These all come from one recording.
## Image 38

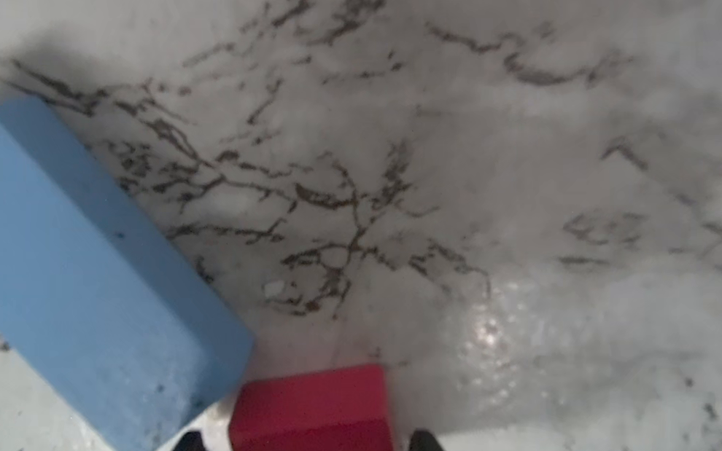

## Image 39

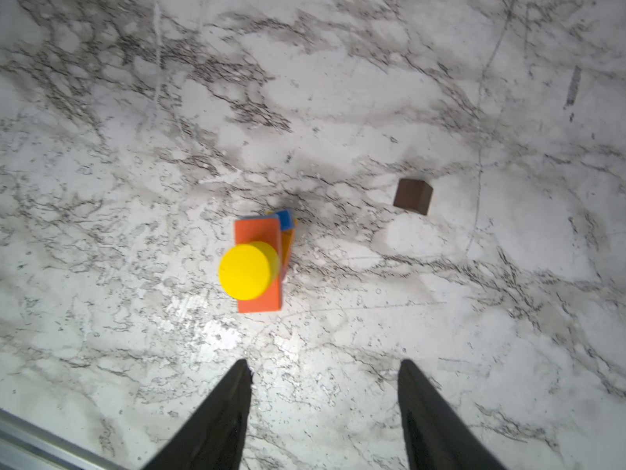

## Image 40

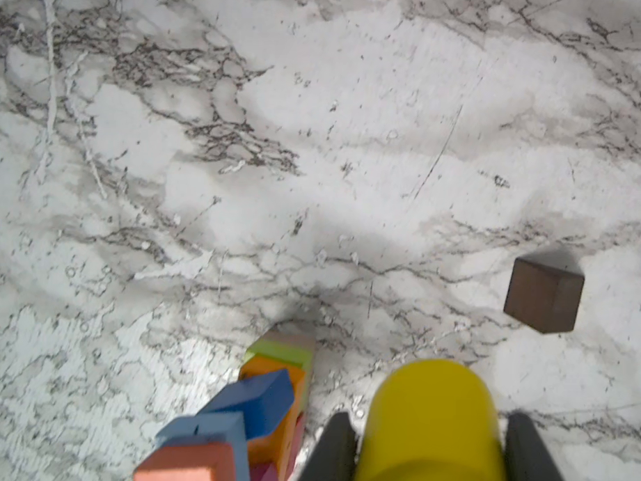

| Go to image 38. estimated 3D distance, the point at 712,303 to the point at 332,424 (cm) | 7.4 |
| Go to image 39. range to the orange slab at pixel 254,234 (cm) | 18.3 |
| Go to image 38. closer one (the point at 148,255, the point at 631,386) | point at 148,255 |
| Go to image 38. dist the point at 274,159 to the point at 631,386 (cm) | 8.2 |
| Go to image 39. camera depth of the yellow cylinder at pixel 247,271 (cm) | 15.2 |
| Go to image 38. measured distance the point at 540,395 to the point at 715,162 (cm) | 5.2 |
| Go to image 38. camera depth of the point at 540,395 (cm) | 10.6 |
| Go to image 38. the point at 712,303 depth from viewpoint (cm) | 10.1 |
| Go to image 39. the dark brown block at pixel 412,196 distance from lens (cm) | 26.5 |
